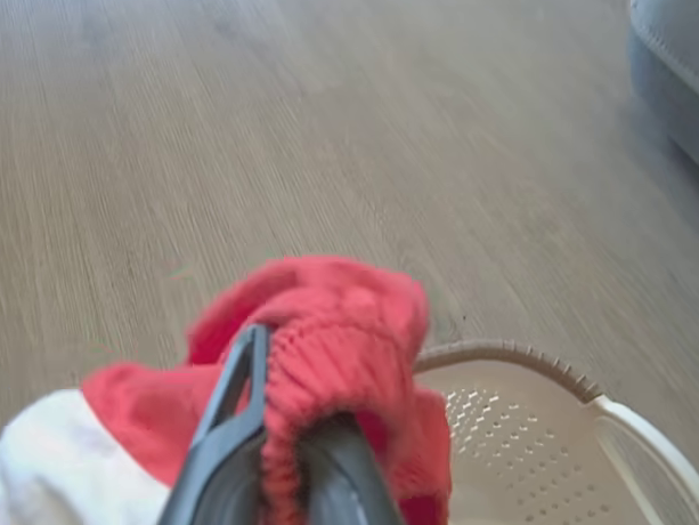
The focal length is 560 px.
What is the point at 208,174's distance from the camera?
0.59 meters

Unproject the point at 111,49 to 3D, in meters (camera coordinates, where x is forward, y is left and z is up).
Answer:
(0.700, 0.310, 0.277)

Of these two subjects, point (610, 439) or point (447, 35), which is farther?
point (447, 35)

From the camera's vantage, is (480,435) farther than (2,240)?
No

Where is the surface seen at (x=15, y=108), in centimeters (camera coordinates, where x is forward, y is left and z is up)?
(64.0, 40.5, 18.7)

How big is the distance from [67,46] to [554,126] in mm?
615

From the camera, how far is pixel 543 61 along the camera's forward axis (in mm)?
698

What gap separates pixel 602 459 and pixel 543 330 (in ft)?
0.65

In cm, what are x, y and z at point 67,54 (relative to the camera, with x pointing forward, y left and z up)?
(69.4, 36.6, 27.1)

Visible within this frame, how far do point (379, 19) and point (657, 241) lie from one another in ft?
1.41

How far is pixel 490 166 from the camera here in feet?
1.99

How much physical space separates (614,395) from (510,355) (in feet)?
0.68

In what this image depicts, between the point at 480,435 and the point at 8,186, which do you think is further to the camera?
the point at 8,186

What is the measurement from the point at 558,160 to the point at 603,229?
0.09 m

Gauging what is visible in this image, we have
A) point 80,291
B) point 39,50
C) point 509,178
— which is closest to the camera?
point 80,291

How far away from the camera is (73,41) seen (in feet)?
2.32

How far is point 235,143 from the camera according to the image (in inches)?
24.29

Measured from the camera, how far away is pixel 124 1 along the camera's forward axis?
75.3 centimetres

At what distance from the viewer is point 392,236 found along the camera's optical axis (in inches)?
21.81

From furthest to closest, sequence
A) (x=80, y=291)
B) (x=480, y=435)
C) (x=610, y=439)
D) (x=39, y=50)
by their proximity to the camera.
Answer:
(x=39, y=50) → (x=80, y=291) → (x=480, y=435) → (x=610, y=439)

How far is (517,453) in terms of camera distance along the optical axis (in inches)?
15.14

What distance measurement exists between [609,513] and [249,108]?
0.53 meters

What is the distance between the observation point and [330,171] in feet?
1.96
